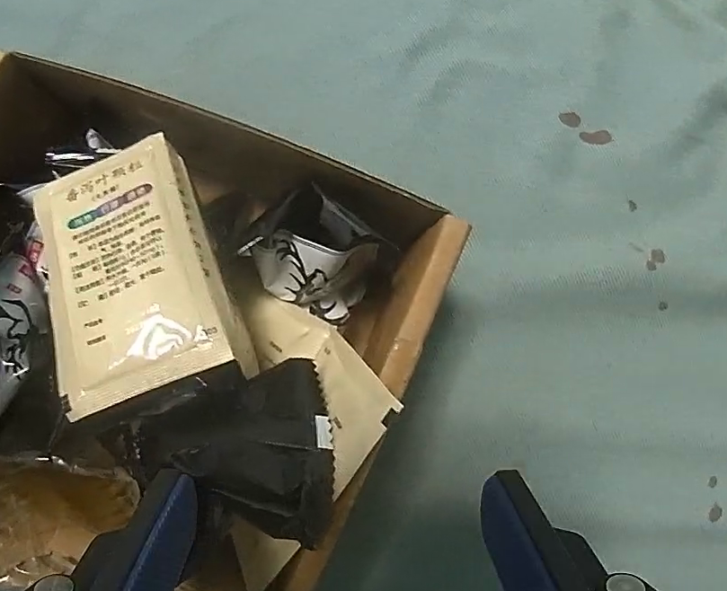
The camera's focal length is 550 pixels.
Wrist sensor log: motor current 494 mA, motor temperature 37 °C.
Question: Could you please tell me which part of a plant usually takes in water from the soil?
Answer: The roots

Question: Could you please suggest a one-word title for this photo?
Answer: Packets

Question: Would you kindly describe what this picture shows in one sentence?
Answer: An open cardboard box holding cream, black and patterned packets sits on a green cloth with some brown spots, with two dark gripper fingers at the bottom edge.

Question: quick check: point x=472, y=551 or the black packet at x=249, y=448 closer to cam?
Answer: black packet at x=249, y=448

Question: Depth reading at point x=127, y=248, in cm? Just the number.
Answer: 13.4

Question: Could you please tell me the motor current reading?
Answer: The motor current is 494 mA.

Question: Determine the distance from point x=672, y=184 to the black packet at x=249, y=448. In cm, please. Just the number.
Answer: 19.0

